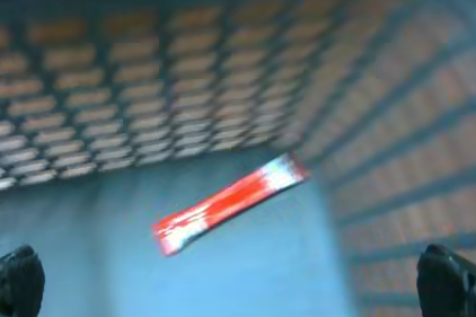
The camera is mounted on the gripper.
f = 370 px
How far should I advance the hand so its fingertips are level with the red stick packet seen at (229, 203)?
Around 9.1 in.
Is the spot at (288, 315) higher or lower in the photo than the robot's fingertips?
Lower.
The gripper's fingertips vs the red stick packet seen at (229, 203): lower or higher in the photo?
Lower.
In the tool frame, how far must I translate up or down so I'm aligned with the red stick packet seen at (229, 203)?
Down by 5.8 in.
